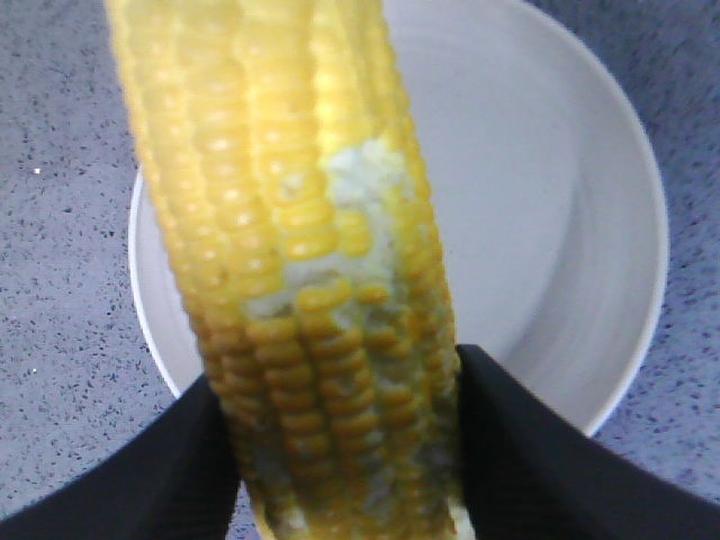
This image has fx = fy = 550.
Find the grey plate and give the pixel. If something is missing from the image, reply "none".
column 561, row 203
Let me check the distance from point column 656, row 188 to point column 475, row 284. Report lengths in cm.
6.9
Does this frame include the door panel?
no
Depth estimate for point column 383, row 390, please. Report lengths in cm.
8.7
